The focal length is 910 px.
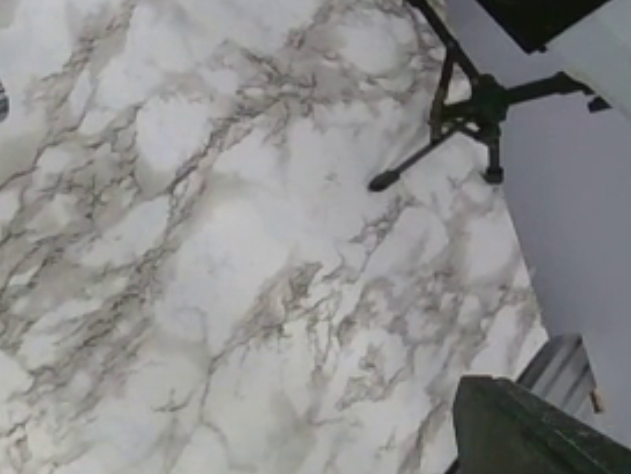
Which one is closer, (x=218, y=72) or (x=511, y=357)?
(x=218, y=72)

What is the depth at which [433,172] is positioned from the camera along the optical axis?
77.8cm

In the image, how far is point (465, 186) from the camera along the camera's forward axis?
0.819 metres

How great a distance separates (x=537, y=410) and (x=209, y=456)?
42.6cm

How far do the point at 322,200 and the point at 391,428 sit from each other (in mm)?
179

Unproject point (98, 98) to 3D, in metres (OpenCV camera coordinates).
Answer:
(-0.121, -0.077, 0.500)

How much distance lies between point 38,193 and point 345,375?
0.274 m

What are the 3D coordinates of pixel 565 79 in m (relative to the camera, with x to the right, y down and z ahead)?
(0.186, -0.117, 0.702)

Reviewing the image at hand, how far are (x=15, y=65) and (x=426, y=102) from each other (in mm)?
412

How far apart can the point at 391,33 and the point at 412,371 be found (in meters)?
0.275

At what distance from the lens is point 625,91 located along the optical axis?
0.357 m

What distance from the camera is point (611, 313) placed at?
3.035 feet

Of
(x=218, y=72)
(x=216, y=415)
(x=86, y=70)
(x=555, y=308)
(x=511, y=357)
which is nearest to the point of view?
(x=86, y=70)

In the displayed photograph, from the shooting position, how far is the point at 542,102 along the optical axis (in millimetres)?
864

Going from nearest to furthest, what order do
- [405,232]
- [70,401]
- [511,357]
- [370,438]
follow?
[70,401] → [370,438] → [405,232] → [511,357]

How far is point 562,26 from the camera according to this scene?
0.343m

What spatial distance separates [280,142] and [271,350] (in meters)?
0.143

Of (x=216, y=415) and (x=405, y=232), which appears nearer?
(x=216, y=415)

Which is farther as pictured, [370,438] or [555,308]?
[555,308]

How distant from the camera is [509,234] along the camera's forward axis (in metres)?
0.877

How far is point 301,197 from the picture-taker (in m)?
0.631

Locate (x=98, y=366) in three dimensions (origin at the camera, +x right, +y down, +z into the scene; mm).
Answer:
(-116, 69, 472)

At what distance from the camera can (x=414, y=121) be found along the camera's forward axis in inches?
30.13
